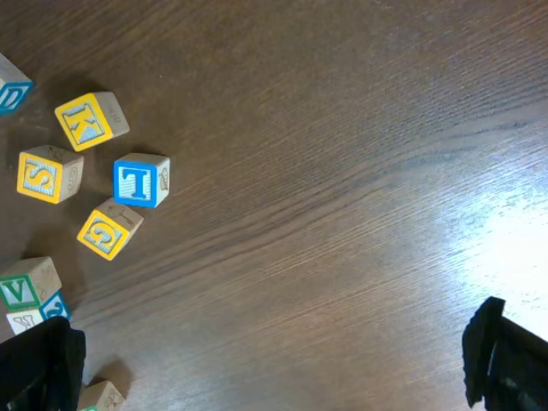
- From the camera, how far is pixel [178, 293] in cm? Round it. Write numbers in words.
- Thirty-one centimetres
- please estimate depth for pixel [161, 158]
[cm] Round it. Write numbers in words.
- Twenty-seven centimetres
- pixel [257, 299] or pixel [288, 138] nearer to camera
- Pixel [288, 138]
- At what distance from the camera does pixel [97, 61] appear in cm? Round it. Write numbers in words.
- Twenty-five centimetres
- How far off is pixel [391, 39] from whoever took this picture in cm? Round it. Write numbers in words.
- Twenty-five centimetres
